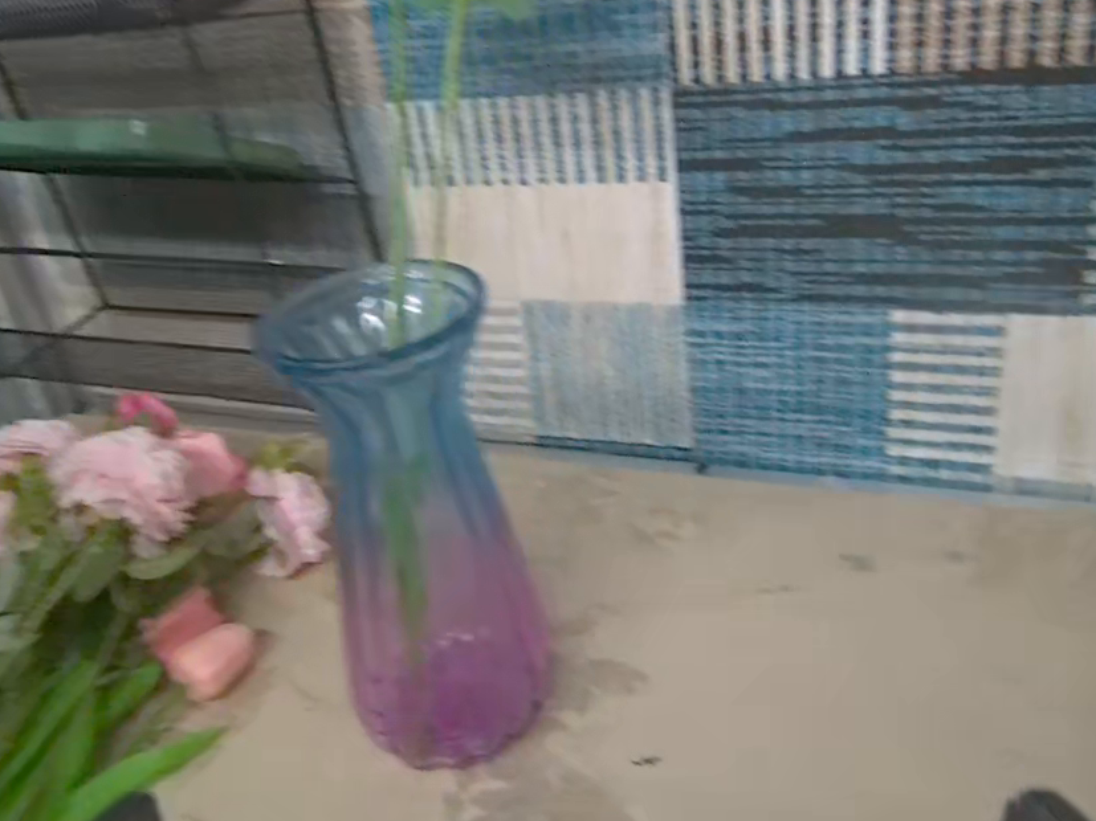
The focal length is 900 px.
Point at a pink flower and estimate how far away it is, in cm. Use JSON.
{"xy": [286, 491], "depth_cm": 59.5}
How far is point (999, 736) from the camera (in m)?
0.431
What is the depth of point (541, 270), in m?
0.679
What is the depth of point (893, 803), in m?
0.409
